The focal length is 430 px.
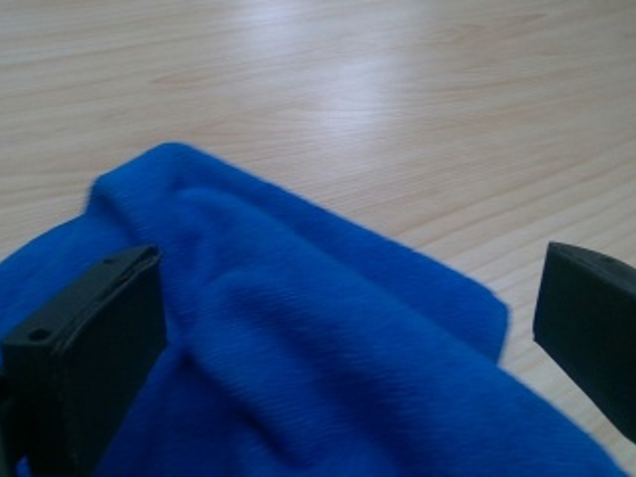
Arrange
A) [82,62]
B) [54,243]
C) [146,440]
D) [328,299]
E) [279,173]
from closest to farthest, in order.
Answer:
1. [146,440]
2. [328,299]
3. [54,243]
4. [279,173]
5. [82,62]

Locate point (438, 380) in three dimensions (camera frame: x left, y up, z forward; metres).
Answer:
(-0.032, -0.038, 0.115)

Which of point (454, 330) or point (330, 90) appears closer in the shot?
point (454, 330)

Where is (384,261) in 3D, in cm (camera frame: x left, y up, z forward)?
(-2.7, -0.9, 17.6)

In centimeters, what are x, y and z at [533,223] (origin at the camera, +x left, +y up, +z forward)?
(-10.4, 0.7, 21.1)

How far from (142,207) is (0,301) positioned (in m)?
0.060

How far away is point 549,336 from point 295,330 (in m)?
0.072

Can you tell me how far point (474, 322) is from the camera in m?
0.162

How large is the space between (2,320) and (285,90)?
0.190 m

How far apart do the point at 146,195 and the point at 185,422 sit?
0.317 ft

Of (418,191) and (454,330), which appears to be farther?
(418,191)

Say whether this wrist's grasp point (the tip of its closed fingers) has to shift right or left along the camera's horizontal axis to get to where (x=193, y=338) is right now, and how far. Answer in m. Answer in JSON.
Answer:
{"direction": "left", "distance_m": 0.045}

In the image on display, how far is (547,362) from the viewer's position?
165 millimetres

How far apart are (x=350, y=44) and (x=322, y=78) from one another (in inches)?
1.98

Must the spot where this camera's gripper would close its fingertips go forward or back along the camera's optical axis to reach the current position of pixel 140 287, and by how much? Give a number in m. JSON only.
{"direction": "back", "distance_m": 0.032}

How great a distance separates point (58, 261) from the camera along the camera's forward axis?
163mm

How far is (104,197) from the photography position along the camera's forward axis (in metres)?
0.179

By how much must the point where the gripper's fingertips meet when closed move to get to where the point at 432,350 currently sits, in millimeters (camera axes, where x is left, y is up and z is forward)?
(-28, -25, 12)

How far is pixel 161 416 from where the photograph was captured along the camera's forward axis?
123 mm

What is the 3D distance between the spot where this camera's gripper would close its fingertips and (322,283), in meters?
0.038

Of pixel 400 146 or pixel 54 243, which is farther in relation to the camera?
pixel 400 146

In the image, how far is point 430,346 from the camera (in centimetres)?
12.8

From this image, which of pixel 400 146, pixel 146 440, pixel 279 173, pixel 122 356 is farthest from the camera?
pixel 400 146

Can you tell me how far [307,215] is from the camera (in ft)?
0.612

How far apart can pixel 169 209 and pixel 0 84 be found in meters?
0.158

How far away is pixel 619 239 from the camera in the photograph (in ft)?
0.688

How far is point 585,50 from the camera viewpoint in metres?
0.333
